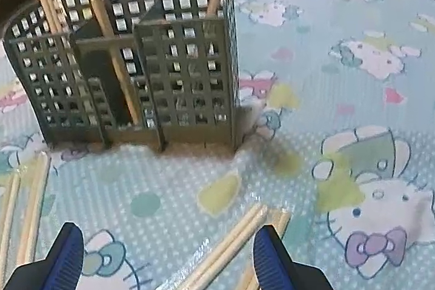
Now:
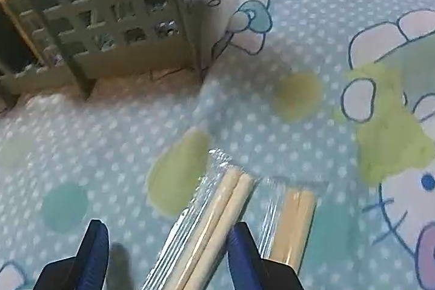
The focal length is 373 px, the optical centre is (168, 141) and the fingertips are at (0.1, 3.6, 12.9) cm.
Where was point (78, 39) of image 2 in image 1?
[168, 114]
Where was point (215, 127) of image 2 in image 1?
[242, 174]
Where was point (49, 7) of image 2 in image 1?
[158, 91]
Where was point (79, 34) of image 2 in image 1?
[169, 111]
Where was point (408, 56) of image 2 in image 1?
[356, 149]
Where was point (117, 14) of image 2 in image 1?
[194, 104]
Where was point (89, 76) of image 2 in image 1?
[165, 138]
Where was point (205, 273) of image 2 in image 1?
[233, 251]
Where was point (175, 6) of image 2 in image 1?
[228, 108]
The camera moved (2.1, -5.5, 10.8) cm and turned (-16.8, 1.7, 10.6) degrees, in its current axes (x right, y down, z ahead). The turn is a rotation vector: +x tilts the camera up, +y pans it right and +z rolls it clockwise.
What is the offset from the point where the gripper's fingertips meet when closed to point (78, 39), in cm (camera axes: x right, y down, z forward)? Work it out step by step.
In image 1: (168, 114)
Lens distortion: too large to triangulate
Depth ≈ 15.8 cm
Right of the camera ≈ -4.0 cm
Down from the camera ≈ -4.5 cm
Offset = (right, down, depth) - fingertips = (-4.0, -4.5, 15.8) - (0.1, 3.6, 12.9) = (-4.1, -8.1, 2.9) cm
Would the fingertips close on that exact spot? no
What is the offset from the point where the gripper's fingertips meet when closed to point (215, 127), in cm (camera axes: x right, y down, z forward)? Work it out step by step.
In image 1: (242, 174)
Lens distortion: small
Without the rotation = (242, 174) rotated by (16.8, -1.7, -10.6) degrees = (227, 51)
Disparity in y = 51 - 127 = -76 px
Pixels from centre = 51 - 141 = -90 px
Depth = (focal length · move down - pixels from centre · move ahead) / disparity = (373 · (-5.5) - (-90) · 10.8) / (-76) = (-2051.5 - (-972)) / (-76) = -1079.5 / (-76) = 14.2 cm
Right of the camera = (x - centre x) · depth / focal length = (215 - 168) · 14.2 / 373 = 1.8 cm
Down from the camera = (y - centre y) · depth / focal length = (127 - 141) · 14.2 / 373 = -0.5 cm
Offset = (right, down, depth) - fingertips = (1.8, -0.5, 14.2) - (0.1, 3.6, 12.9) = (1.7, -4.1, 1.3) cm
Would the fingertips close on that exact spot? no
